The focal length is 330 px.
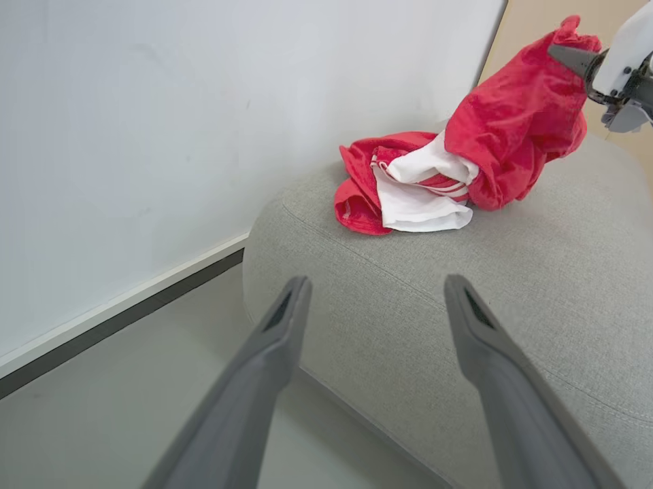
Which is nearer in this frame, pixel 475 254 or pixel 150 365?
pixel 475 254

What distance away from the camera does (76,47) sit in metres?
0.407

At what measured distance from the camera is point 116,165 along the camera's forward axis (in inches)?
19.90

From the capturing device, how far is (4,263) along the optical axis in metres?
0.454

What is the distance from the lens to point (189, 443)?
5.9cm

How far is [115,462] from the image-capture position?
469mm

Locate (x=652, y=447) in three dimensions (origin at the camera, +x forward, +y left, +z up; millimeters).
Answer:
(254, -304, -191)

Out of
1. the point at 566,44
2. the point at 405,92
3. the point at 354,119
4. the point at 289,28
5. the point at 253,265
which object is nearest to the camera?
the point at 566,44

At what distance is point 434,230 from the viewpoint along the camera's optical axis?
0.383 metres

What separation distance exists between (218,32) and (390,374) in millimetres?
543

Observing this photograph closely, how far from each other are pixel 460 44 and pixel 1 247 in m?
1.342

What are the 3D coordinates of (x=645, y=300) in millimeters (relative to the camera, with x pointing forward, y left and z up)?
(335, -374, -65)

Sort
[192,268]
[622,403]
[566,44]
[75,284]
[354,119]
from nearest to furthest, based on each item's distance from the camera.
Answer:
[622,403]
[566,44]
[75,284]
[192,268]
[354,119]

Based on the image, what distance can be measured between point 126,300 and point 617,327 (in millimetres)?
718

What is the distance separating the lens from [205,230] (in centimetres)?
69.8

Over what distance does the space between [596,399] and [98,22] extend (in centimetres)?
66.6

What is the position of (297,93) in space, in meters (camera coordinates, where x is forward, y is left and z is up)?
(0.705, 0.057, 0.311)

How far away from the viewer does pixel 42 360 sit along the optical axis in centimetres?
54.7

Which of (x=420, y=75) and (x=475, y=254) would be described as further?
(x=420, y=75)

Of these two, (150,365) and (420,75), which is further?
(420,75)

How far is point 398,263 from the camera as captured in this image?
1.197 ft

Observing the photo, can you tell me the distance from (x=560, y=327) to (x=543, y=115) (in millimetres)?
234

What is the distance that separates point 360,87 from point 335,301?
0.661 metres
